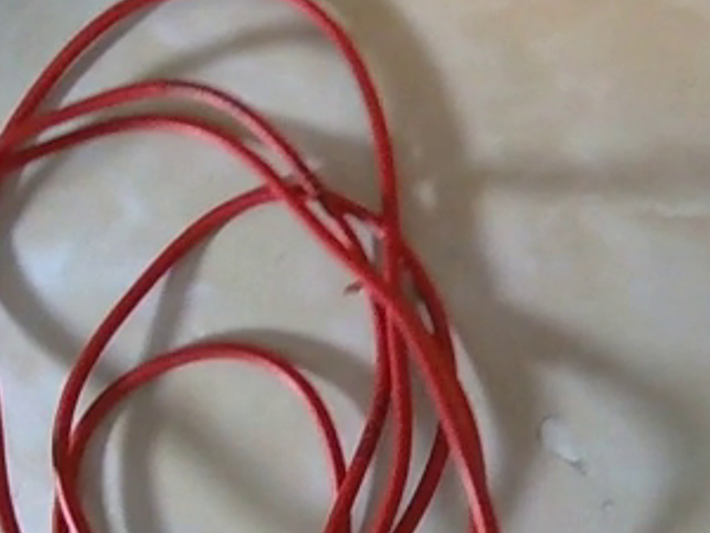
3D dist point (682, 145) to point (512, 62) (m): 0.04
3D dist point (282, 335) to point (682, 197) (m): 0.08
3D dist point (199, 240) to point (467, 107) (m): 0.06
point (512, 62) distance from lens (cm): 18
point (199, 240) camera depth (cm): 19
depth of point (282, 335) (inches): 7
